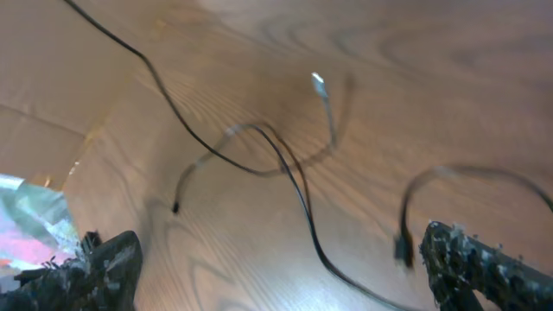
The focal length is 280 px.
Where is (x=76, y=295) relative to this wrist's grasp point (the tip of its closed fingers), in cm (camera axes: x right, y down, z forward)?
(-4.7, -0.1, -2.8)

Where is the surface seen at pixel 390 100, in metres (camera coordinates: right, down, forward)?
(0.162, -0.074, 0.387)

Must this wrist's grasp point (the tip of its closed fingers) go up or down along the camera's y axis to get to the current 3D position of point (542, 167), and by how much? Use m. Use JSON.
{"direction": "up", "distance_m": 0.022}

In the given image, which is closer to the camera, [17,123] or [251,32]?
[251,32]

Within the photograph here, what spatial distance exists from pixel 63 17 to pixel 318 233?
0.93 meters

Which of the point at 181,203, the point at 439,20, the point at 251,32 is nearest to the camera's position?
the point at 439,20

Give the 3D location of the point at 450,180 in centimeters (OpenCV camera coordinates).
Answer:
(19.9, 2.9, 31.4)

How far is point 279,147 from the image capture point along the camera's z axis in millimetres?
469

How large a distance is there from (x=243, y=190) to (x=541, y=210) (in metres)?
0.38

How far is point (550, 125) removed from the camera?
281mm

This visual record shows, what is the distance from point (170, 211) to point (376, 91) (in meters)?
0.45

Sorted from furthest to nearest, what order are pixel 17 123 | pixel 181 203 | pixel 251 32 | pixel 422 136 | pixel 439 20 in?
pixel 17 123 → pixel 251 32 → pixel 181 203 → pixel 439 20 → pixel 422 136

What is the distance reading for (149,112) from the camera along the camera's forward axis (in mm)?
771

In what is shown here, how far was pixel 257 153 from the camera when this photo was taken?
0.49 meters

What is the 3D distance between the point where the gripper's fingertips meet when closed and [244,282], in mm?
362

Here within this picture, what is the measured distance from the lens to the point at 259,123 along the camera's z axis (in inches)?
20.26

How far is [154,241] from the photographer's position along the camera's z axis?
569 millimetres

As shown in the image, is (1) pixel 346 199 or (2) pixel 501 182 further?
(1) pixel 346 199

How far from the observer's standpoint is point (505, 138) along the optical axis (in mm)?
298

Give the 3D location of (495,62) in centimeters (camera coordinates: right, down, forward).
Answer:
(26.3, -10.9, 32.9)

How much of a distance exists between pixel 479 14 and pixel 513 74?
3.98 inches

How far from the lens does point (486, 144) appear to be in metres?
0.31

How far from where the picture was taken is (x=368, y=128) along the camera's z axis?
391mm

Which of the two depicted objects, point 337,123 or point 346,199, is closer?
point 346,199

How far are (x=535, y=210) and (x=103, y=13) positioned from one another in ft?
3.54

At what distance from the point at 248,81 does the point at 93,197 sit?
576mm

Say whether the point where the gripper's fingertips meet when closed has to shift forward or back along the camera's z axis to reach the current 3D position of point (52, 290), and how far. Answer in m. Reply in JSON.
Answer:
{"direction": "back", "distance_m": 0.033}
